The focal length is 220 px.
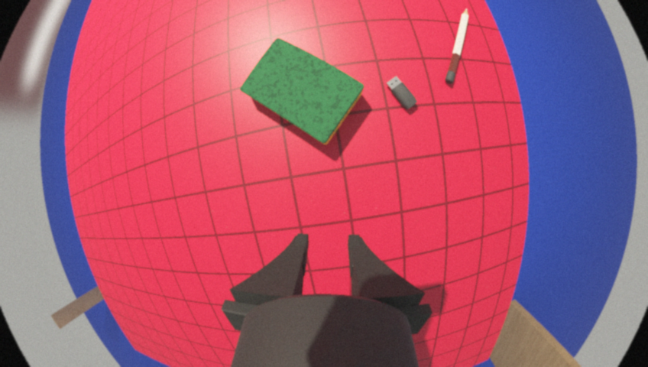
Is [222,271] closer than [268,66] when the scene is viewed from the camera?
No

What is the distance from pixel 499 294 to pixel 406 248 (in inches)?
8.16

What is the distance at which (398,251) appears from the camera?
0.23 metres

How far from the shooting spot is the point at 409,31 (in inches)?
7.58

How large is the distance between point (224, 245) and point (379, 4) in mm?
352

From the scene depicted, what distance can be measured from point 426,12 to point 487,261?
0.33m

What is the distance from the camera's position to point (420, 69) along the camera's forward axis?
199mm

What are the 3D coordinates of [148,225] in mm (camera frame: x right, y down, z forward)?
(-271, 64, 251)

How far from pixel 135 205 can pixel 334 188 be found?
12.31 inches

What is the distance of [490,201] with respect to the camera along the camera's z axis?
0.21 m

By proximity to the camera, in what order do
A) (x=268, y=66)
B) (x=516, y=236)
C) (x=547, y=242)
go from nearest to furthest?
1. (x=268, y=66)
2. (x=516, y=236)
3. (x=547, y=242)

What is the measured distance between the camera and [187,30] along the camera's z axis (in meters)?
0.21

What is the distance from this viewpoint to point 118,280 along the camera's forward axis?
28.4 cm

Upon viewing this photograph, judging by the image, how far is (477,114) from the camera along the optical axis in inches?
7.85

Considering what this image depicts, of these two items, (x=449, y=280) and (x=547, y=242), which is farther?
(x=547, y=242)

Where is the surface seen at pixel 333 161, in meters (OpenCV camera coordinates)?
(0.010, -0.022, 0.219)

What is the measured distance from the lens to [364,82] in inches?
8.11
